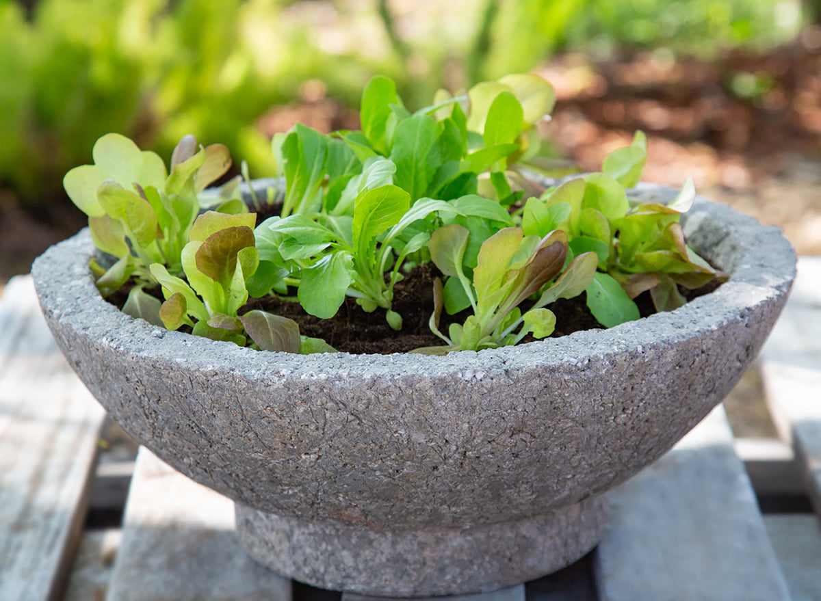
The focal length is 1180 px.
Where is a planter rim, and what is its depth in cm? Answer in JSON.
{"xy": [566, 350], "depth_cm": 55.8}
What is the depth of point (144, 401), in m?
0.586
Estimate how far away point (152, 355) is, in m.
0.568
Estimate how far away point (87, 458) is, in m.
0.789
